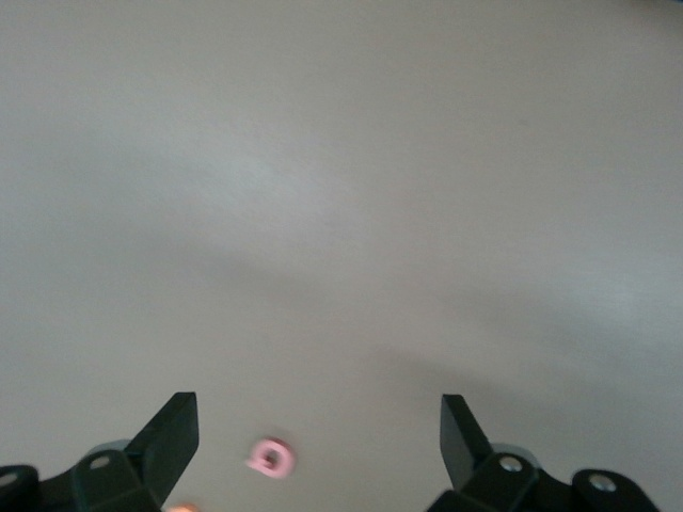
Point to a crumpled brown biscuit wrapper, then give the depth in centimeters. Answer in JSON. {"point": null, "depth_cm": null}
Find the depth of the pink letter. [centimeters] Round it. Answer in JSON. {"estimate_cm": 37}
Seen from the camera, which is farther off, pixel (385, 357) or pixel (449, 469)? Answer in JSON. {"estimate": "pixel (385, 357)"}
